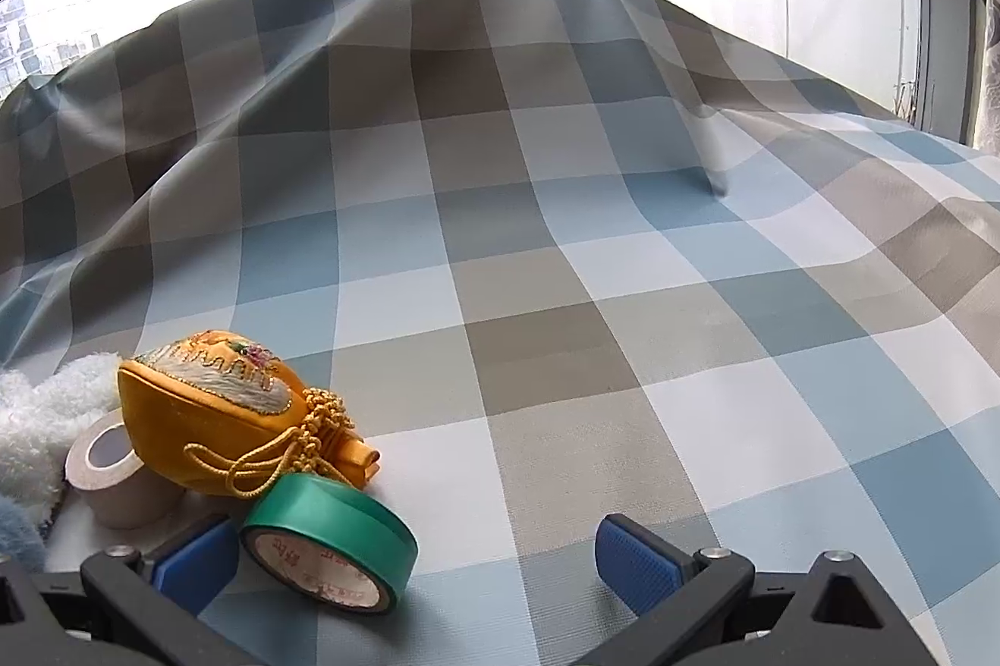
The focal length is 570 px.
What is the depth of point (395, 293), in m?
0.290
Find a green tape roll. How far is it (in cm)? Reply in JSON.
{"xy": [316, 532], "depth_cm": 12.9}
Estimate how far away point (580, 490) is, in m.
0.177
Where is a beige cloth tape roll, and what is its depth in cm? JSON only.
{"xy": [126, 495], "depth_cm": 18.5}
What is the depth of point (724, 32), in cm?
41.6
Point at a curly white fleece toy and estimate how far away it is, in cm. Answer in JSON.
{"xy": [12, 444], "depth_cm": 18.6}
